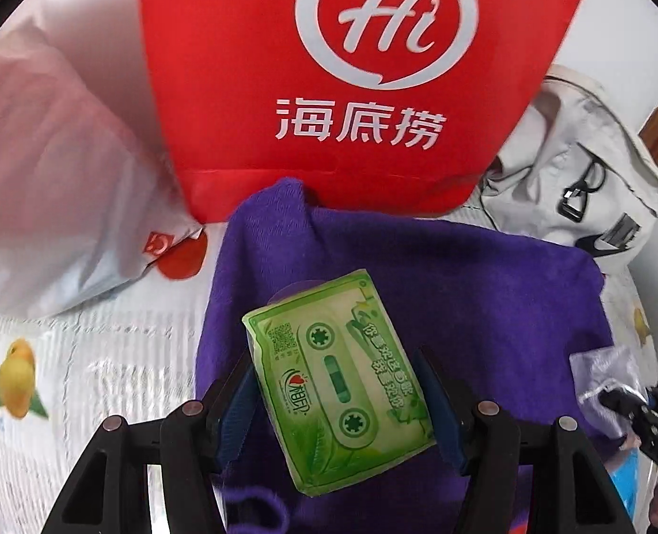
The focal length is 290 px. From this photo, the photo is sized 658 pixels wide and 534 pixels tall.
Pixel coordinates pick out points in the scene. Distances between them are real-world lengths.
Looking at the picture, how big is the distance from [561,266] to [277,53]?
28.9 cm

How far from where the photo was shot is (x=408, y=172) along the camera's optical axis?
0.181 meters

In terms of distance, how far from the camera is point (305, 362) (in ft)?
0.311

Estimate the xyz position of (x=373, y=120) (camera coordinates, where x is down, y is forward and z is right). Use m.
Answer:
(-0.080, 0.144, 0.024)

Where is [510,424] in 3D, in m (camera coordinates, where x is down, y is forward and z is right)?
(0.044, 0.060, 0.050)

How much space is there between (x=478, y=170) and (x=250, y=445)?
0.228m

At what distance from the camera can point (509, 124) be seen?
150 mm

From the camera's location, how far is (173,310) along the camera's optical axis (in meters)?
0.167

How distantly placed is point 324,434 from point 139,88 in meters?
0.192

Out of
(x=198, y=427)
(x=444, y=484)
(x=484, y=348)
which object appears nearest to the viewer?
(x=198, y=427)

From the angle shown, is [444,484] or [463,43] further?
[444,484]

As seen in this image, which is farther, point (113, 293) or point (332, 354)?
point (113, 293)

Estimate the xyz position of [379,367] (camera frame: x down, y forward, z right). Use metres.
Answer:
(0.035, 0.096, 0.017)

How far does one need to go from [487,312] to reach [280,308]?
0.170 m

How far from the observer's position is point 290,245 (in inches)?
6.48

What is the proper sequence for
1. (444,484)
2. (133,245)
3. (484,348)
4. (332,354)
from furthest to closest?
(484,348) → (133,245) → (444,484) → (332,354)

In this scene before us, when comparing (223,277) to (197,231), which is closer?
(223,277)

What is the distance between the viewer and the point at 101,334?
147 millimetres

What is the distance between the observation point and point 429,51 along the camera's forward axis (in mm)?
106

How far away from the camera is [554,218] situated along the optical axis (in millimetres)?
197

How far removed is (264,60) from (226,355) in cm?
13.9

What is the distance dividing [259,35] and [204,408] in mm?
144

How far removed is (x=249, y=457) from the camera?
0.366 feet
